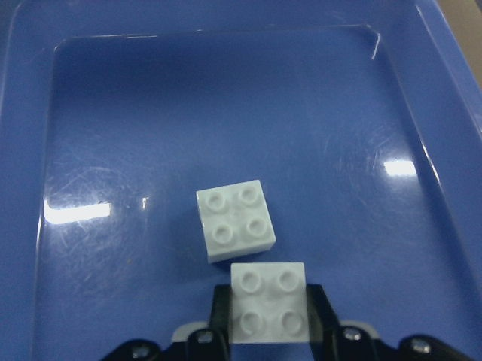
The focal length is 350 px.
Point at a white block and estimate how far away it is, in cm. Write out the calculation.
Position in the image: (233, 210)
Edges: (229, 185), (242, 255)
Size in pixels = sqrt((242 - 229)^2 + (255 - 185)^2) = 71 px
Real size: about 3.4 cm
Distance from the camera = focal length * real size / size in pixels = 350 * 3.4 / 71 = 16.8 cm
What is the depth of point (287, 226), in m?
0.187
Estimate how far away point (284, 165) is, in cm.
20.1
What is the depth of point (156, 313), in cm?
16.5
